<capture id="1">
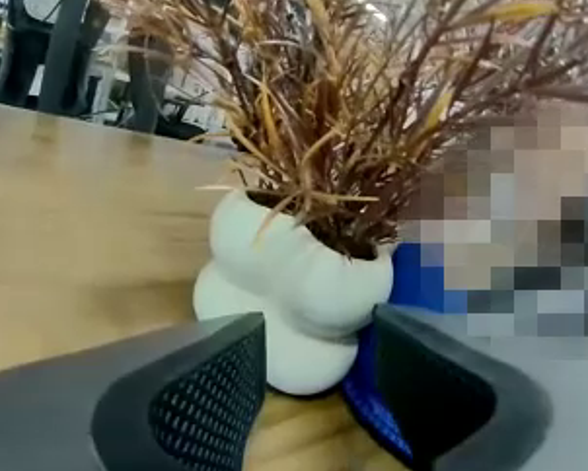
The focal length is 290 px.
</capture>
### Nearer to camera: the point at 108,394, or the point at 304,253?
The point at 108,394.

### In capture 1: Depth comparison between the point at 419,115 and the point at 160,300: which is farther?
The point at 160,300.

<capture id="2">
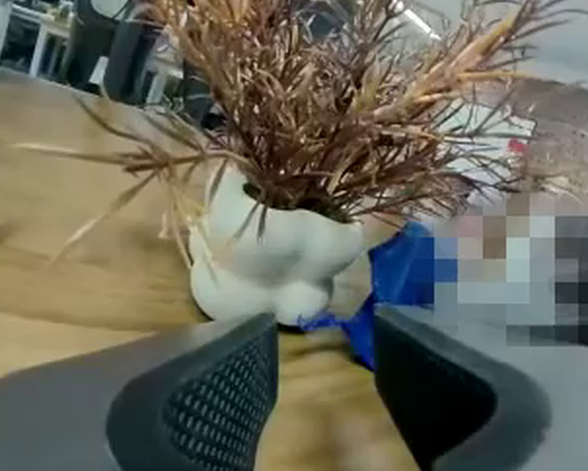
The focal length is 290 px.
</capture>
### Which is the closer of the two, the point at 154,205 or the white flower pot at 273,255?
The white flower pot at 273,255.

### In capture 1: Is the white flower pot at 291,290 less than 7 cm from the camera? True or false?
False.

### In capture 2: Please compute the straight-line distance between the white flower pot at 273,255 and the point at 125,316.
8.6 cm.

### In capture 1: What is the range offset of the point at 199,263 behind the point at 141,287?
4.2 cm.

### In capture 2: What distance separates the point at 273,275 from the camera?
16.3 cm.

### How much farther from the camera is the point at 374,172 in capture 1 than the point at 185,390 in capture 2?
3.8 cm.

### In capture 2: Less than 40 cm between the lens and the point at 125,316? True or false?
True.

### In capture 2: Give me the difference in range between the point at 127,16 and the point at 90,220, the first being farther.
28.3 cm.

